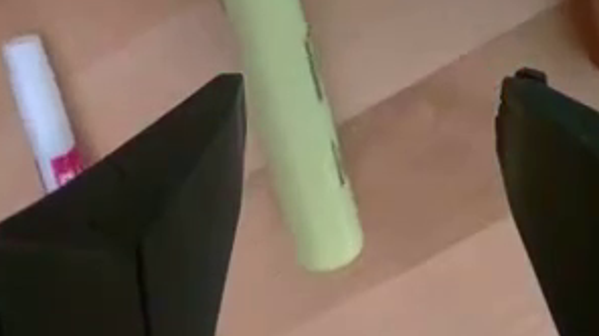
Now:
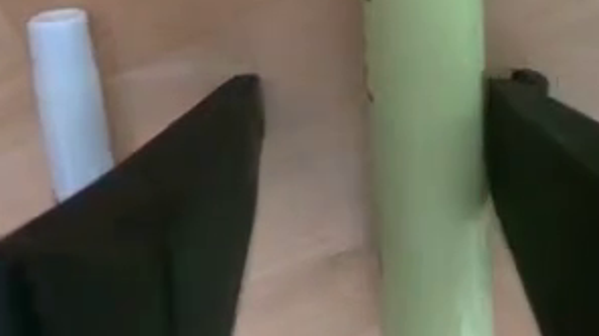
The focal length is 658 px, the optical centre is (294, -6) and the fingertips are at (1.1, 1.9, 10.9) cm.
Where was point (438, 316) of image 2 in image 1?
[312, 206]
